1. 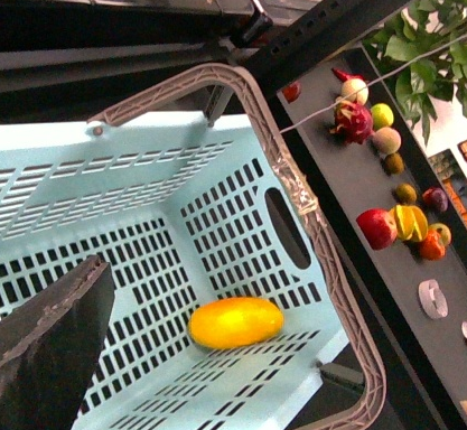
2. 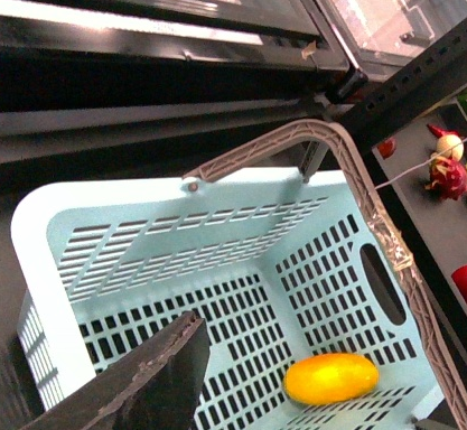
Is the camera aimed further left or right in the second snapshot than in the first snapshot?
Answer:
Left
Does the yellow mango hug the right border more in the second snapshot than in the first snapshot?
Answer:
Yes
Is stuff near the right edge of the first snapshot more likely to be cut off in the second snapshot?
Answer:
Yes
